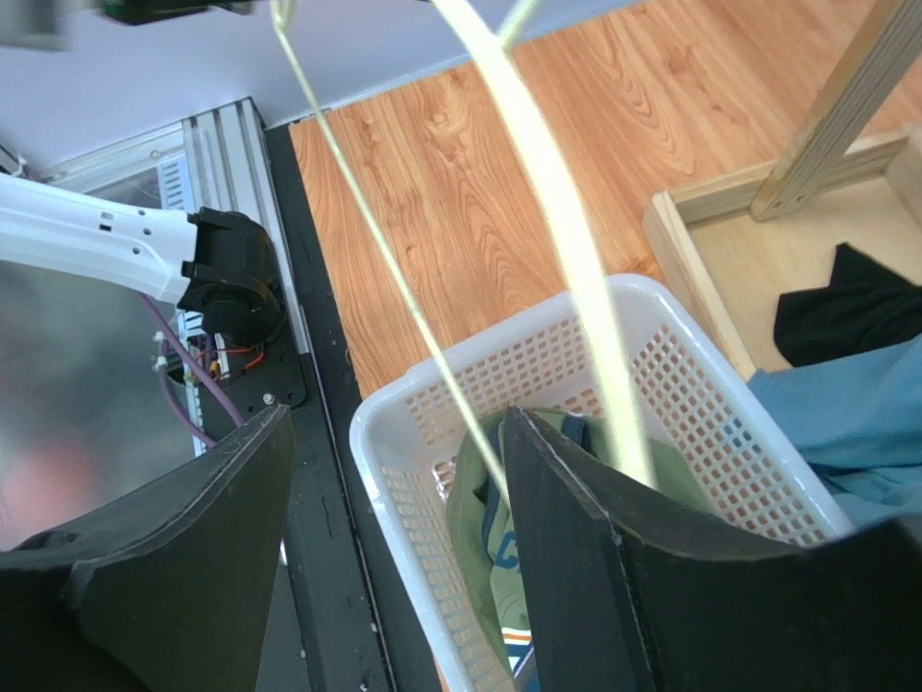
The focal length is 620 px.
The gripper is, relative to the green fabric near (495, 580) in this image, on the left.
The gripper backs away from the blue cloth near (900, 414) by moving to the left.
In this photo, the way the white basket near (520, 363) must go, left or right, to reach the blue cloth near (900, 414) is right.
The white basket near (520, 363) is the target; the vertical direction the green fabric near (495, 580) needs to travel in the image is up.
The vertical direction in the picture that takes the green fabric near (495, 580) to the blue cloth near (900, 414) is up.
